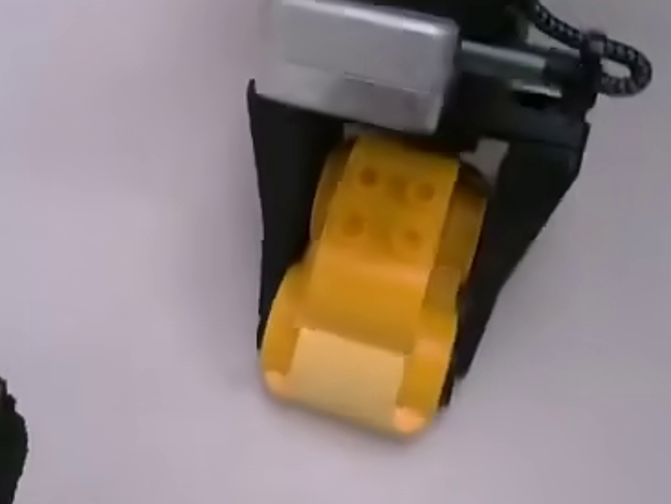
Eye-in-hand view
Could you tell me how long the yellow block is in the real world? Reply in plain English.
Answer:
The longest measurement of the yellow block is around 8.5 cm.
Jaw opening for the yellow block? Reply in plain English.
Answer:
To grasp the yellow block, the gripper must open about 4.8 cm.
